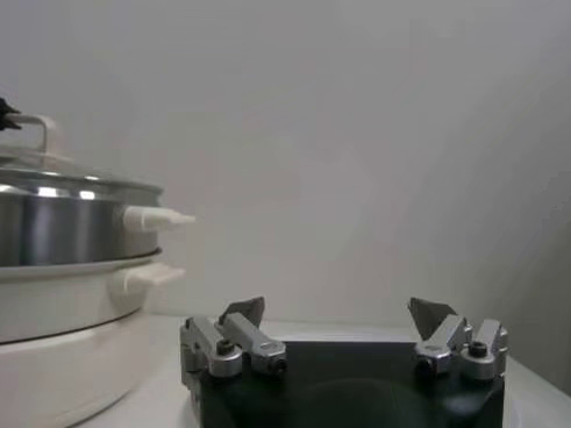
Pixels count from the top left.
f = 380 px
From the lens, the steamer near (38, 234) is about 31.3cm away.
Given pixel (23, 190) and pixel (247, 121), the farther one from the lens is pixel (247, 121).
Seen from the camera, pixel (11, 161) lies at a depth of 33.5cm.
